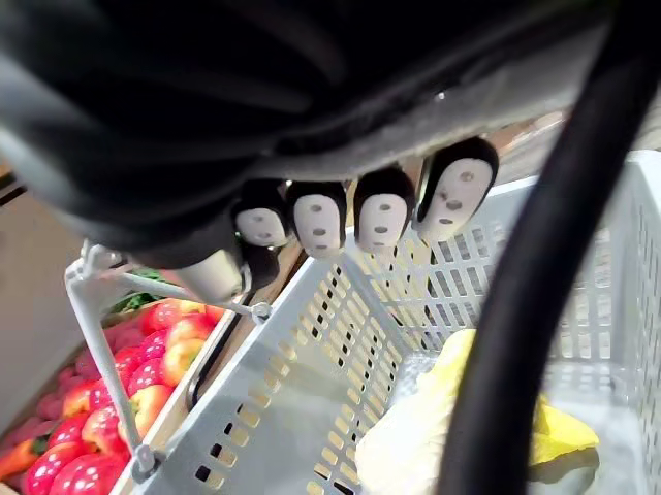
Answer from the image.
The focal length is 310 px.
the surface at column 644, row 211 depth (from camera) = 16.0 cm
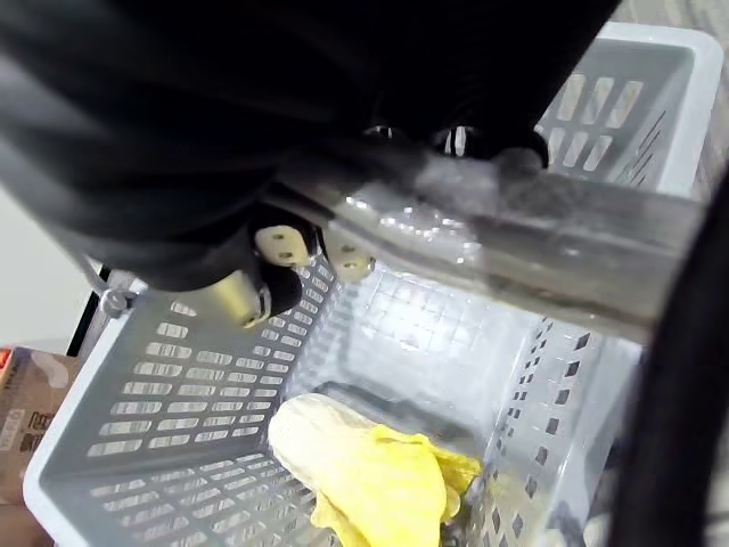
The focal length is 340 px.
the grey basket seen at column 171, row 375 depth (from camera) = 25.5 cm
